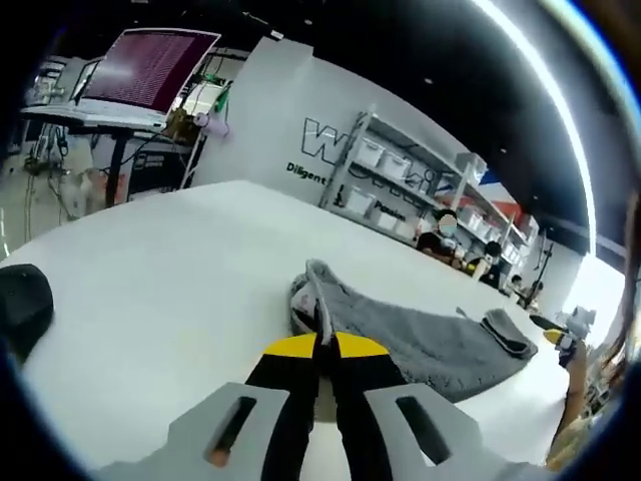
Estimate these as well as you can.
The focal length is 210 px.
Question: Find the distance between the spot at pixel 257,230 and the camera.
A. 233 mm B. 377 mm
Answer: B

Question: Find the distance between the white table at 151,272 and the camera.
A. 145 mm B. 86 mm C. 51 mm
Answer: A

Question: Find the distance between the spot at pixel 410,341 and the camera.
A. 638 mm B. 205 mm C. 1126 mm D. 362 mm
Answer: B

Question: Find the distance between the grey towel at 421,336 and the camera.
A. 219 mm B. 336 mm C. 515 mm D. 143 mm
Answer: A

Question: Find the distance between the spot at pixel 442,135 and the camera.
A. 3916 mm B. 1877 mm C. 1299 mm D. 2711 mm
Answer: D

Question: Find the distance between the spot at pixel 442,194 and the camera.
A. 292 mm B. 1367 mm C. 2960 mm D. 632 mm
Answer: C

